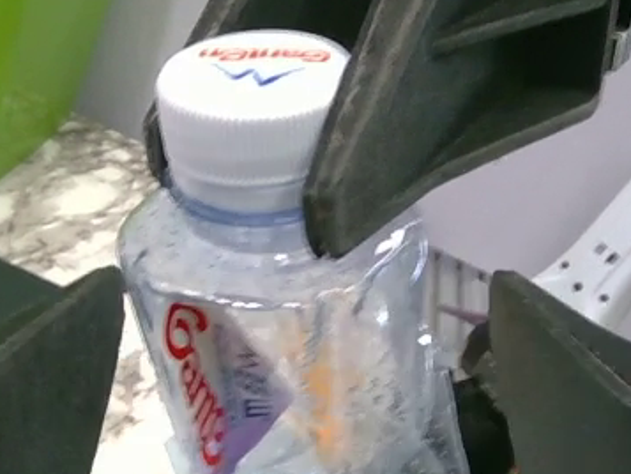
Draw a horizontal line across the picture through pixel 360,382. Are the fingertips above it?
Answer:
Yes.
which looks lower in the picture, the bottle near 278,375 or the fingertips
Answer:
The bottle near 278,375 is lower in the picture.
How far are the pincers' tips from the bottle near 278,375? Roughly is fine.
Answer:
My estimate: 3cm.
